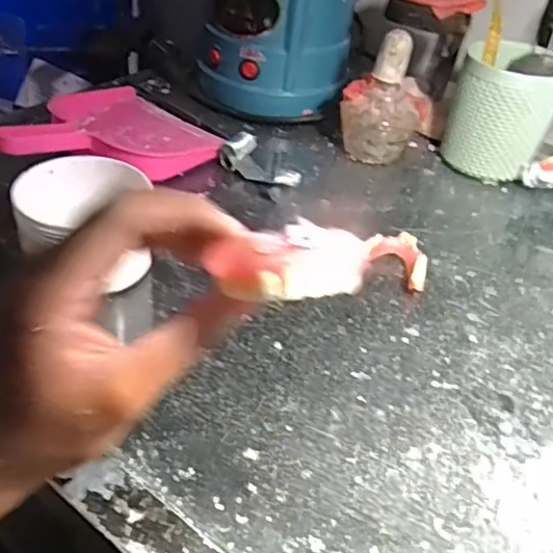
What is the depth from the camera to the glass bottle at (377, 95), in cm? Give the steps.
Edge pixels: (385, 34), (396, 159)
Real span across the line of sight ≈ 12.0 cm
Span in pixels = √((396 - 385)² + (159 - 34)²) = 125 px
Focal length ≈ 630 px
Distance = focal length × real span / span in pixels = 630 × 12.0 / 125 = 60.5 cm
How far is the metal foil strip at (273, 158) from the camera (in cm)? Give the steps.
Edge pixels: (218, 157), (301, 175)
Real span across the line of sight ≈ 7.8 cm
Span in pixels = √((301 - 218)² + (175 - 157)²) = 85 px
Distance = focal length × real span / span in pixels = 630 × 7.8 / 85 = 57.8 cm
